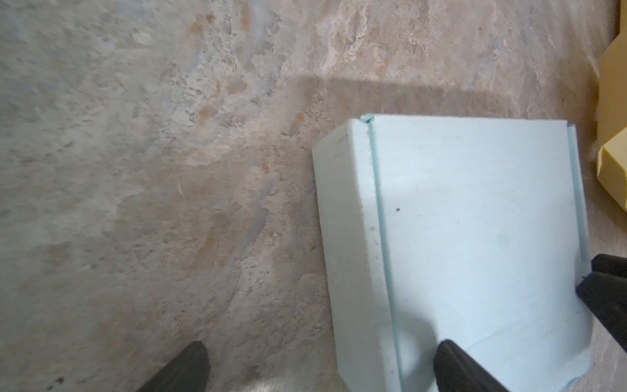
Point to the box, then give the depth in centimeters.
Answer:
(474, 220), 10.8 centimeters

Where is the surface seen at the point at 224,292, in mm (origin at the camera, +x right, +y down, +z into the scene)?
(-36, 37, 103)

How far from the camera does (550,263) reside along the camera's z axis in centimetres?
13.0

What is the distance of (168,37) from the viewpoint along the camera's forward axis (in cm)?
10.4

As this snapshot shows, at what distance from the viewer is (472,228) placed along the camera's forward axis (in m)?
0.107

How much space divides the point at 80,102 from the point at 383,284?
0.389ft

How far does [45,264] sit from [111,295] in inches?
0.82

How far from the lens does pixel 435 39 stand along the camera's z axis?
16.7 centimetres

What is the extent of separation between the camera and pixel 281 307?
0.367 ft

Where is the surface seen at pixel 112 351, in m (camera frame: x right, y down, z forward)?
(-0.069, 0.050, 0.087)

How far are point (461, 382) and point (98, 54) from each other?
155 mm

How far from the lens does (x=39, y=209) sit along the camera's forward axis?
8.4cm

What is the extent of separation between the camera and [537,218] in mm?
129

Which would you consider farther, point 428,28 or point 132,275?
point 428,28

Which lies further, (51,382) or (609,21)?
(609,21)

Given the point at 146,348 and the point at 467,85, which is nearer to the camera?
the point at 146,348

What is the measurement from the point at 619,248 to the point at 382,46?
1.121 feet

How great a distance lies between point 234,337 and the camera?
0.103m
